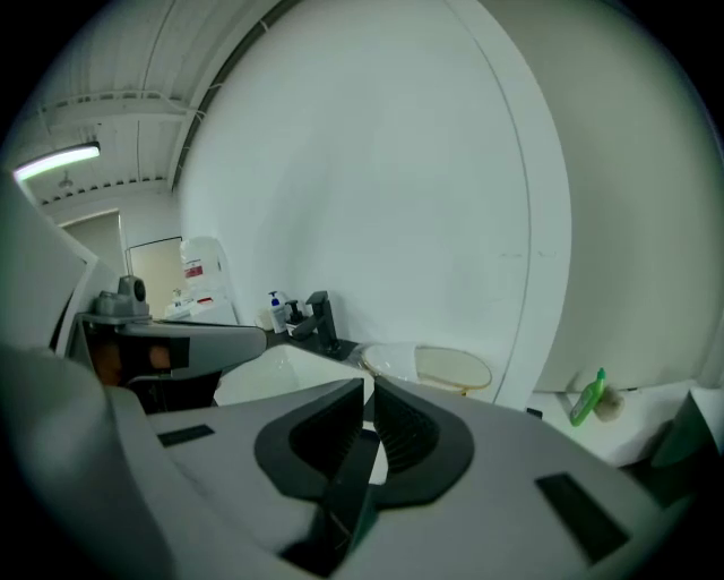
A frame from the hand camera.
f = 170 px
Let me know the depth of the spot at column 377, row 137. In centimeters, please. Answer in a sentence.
The camera is 32.6 cm from the spot at column 377, row 137.
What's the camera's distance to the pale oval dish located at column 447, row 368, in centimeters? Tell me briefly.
33.8 cm from the camera.
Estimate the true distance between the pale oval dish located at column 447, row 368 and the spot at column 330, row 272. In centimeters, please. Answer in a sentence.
I'd say 40.7 cm.
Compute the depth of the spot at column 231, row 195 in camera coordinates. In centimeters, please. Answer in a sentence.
The spot at column 231, row 195 sits about 71.2 cm away.
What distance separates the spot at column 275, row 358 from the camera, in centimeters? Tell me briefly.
Looks like 56.2 cm.
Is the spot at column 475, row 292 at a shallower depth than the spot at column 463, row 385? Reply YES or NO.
NO
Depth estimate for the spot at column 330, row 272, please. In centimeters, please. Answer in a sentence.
It's roughly 51.5 cm from the lens.
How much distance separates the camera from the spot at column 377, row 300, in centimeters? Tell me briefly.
46.4 cm.
